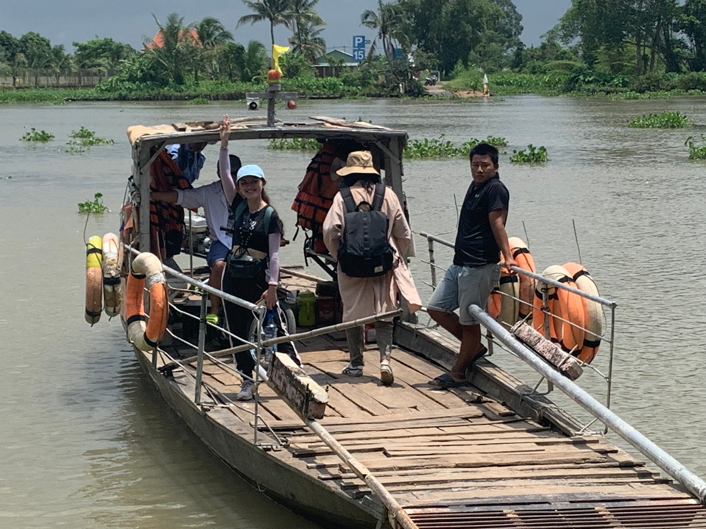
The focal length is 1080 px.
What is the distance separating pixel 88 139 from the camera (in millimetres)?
36812

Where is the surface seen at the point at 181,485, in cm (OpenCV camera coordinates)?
(-114, 147, 718)

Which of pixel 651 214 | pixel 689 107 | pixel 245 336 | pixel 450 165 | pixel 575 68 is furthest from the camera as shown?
pixel 575 68

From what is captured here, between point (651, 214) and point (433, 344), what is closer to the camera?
point (433, 344)

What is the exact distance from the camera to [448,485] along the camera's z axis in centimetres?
529

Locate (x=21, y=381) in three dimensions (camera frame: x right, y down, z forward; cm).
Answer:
(-295, 104, 961)

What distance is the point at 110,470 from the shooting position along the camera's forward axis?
7.57 metres

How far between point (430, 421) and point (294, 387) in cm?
116

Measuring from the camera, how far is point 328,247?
7.16 metres

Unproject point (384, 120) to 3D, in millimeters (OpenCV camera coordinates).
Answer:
(1333, -6156, 46125)

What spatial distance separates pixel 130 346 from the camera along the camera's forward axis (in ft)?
35.0

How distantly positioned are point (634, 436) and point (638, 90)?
66.8 meters

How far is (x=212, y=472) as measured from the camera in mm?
7301

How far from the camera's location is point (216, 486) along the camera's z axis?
278 inches

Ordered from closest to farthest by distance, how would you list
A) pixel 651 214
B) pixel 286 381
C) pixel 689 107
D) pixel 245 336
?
pixel 286 381, pixel 245 336, pixel 651 214, pixel 689 107

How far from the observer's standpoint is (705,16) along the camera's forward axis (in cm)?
7844

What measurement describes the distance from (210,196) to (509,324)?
8.94 feet

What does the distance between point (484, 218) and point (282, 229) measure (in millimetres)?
1326

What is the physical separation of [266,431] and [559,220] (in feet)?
39.3

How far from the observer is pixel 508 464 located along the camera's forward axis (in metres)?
5.62

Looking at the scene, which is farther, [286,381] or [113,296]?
[113,296]

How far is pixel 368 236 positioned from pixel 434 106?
57.3 meters

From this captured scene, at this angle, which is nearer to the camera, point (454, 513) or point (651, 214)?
point (454, 513)
